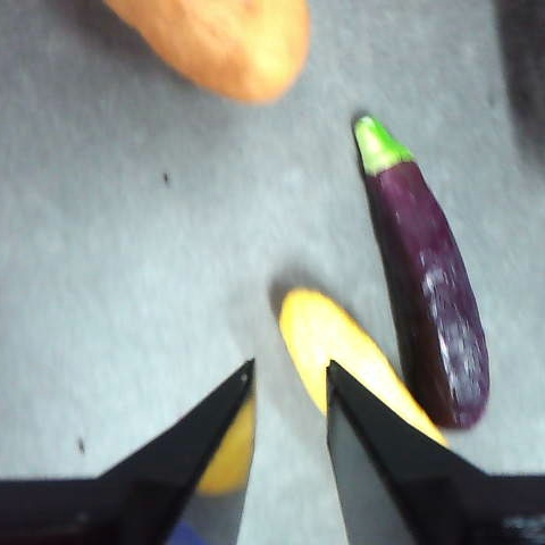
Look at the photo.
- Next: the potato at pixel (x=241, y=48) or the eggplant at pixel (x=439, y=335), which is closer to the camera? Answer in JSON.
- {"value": "potato"}
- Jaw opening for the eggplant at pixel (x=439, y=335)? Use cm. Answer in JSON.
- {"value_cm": 4.0}
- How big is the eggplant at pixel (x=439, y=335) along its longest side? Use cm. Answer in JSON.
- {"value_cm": 14.7}
